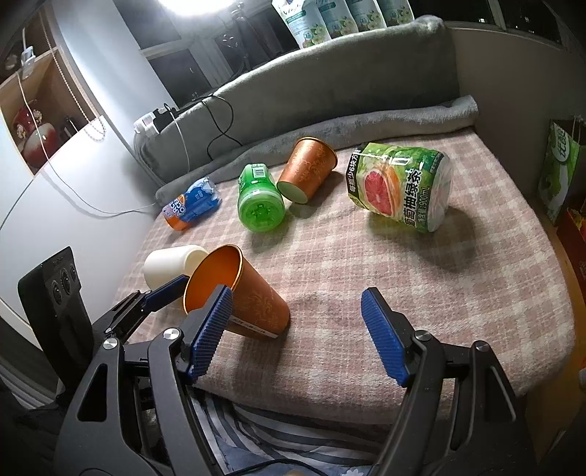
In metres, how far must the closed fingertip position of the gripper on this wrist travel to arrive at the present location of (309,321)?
0.090

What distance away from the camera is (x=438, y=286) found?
16.7 cm

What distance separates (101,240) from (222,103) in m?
0.490

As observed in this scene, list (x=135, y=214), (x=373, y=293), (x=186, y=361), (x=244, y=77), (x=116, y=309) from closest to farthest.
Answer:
(x=186, y=361) → (x=373, y=293) → (x=116, y=309) → (x=244, y=77) → (x=135, y=214)

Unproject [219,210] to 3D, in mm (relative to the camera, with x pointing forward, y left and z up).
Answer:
(434, 151, 42)

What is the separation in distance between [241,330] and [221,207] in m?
0.314

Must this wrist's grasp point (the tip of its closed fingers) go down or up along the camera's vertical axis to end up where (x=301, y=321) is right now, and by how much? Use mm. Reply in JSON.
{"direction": "down", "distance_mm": 51}

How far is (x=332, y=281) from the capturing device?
0.731 ft

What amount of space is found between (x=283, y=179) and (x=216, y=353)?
9.33 inches

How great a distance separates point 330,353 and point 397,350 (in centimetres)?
12.0

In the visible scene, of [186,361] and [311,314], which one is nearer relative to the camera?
[186,361]

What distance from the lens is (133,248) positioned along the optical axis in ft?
1.823

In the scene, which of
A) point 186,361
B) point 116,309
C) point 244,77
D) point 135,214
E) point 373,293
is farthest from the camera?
point 135,214

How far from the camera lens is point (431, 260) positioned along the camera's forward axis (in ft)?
0.612

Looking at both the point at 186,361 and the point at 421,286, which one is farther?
the point at 421,286

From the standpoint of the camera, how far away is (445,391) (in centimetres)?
10.8

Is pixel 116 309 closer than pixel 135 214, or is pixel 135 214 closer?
pixel 116 309

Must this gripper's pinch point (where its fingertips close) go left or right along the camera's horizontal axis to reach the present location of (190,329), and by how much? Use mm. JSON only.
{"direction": "left", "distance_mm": 43}

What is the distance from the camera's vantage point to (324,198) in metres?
0.319

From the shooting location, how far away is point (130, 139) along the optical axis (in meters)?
0.545

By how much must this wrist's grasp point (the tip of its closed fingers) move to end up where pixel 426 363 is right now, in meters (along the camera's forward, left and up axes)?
(-0.072, -0.044, -0.008)

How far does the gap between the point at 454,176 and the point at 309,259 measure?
0.221m

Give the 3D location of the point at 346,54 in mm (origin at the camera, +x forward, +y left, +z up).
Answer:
(291, -89, 303)

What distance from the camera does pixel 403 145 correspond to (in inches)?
12.71

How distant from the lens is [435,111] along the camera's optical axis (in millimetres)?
282

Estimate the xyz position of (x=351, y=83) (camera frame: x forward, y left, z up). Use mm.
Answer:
(332, -101, 265)

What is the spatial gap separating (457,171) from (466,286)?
0.561 feet
